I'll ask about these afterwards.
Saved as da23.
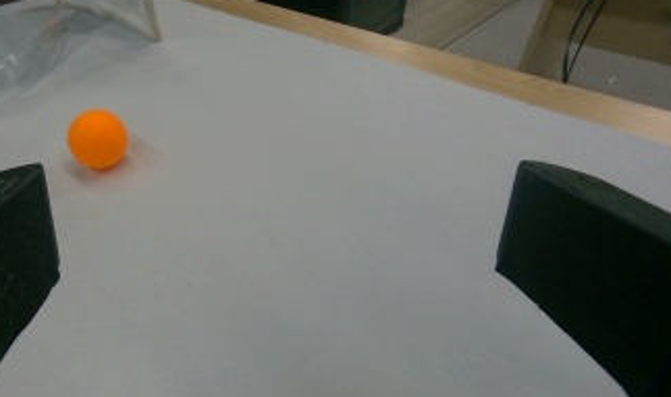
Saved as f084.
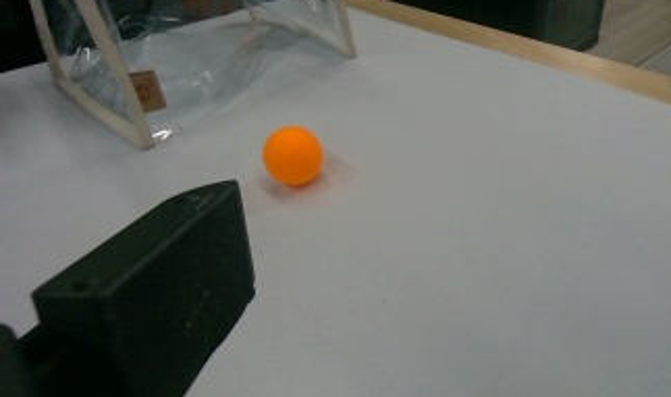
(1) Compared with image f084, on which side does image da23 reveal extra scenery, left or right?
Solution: right
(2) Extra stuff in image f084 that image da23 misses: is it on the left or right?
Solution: left
